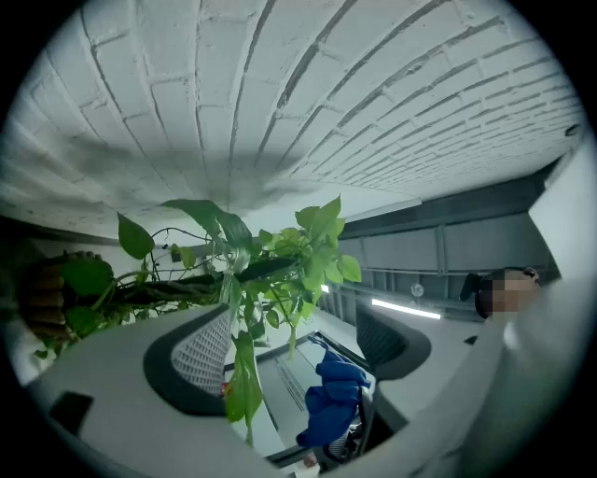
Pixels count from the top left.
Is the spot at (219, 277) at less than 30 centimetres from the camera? nope
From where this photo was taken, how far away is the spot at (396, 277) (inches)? ~80.9 inches
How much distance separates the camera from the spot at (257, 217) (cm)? ~102.1 centimetres
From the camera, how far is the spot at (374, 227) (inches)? ~93.8 inches
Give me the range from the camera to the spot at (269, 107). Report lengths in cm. ~18.7 centimetres
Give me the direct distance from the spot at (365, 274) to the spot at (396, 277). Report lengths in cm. ~70.6 centimetres
